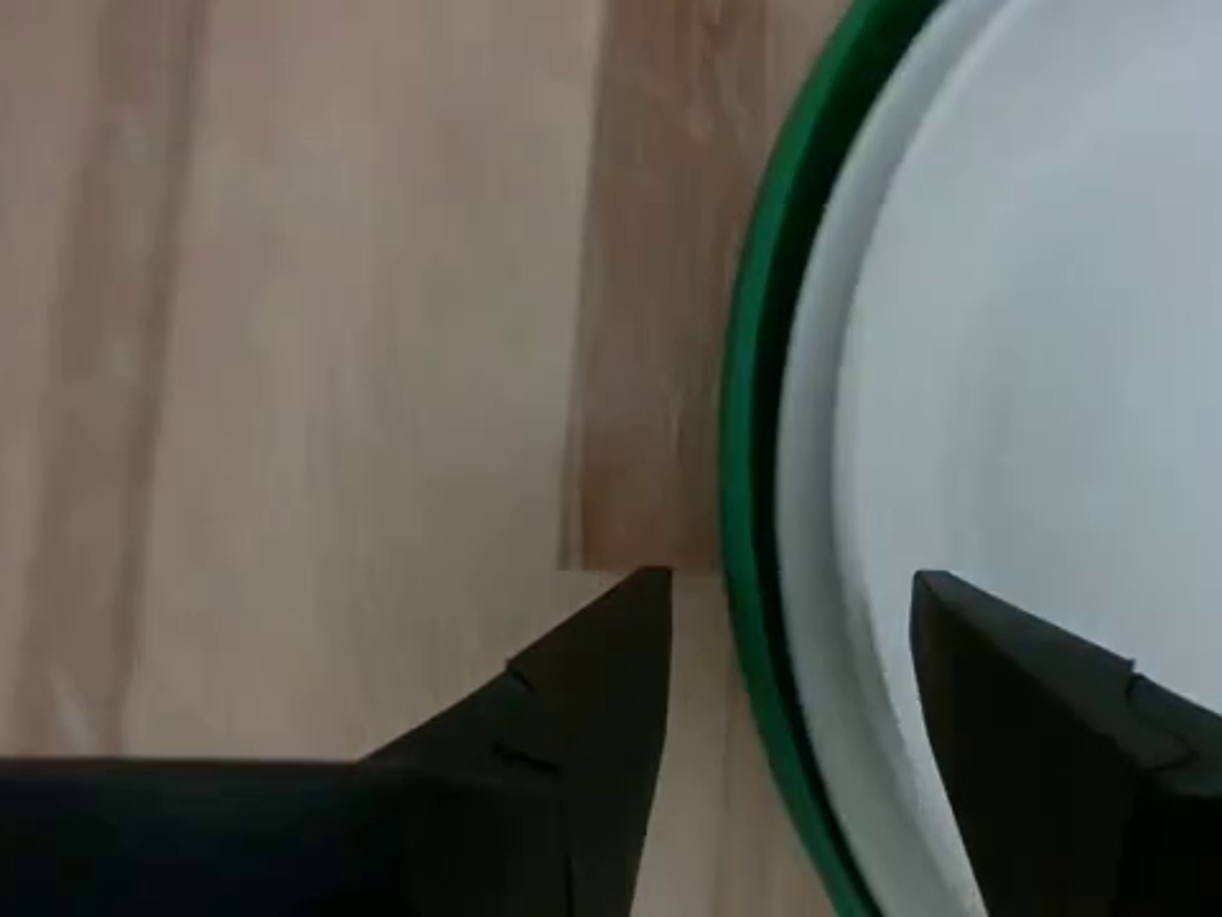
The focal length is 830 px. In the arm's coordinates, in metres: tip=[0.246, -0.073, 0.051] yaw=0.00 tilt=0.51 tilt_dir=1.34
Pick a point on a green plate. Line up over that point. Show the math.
Green plate: at (754, 327)
Spot straight below the gripper: (790, 610)
Offset right in the picture ≈ -0.005 m
Offset up in the picture ≈ 0.038 m
Picture right, in the arm's axes = (cos(yaw), sin(yaw)) = (cos(0.00), sin(0.00)) = (1.000, 0.000)
Picture up, in the arm's axes = (-sin(yaw), cos(yaw)) = (0.000, 1.000)
Move = offset right · picture right + offset up · picture up = -0.005 · (1.000, 0.000) + 0.038 · (0.000, 1.000) = (-0.005, 0.038) m
New position = tip + move = (0.246, -0.073) + (-0.005, 0.038) = (0.241, -0.035) m
Length of the move = √((-0.005)² + 0.038²) = 0.038 m
Lined up already (within 0.02 m)? 0.038 ≥ 0.02, so no
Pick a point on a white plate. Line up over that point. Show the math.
White plate: at (1179, 383)
Spot straight below the gripper: (790, 610)
Offset right in the picture ≈ 0.069 m
Offset up in the picture ≈ 0.036 m
Picture right, in the arm's axes = (cos(yaw), sin(yaw)) = (cos(0.00), sin(0.00)) = (1.000, 0.000)
Picture up, in the arm's axes = (-sin(yaw), cos(yaw)) = (0.000, 1.000)
Move = offset right · picture right + offset up · picture up = 0.069 · (1.000, 0.000) + 0.036 · (0.000, 1.000) = (0.069, 0.036) m
New position = tip + move = (0.246, -0.073) + (0.069, 0.036) = (0.315, -0.037) m
Length of the move = √(0.069² + 0.036²) = 0.078 m
Lined up already (within 0.02 m)? 0.078 ≥ 0.02, so no
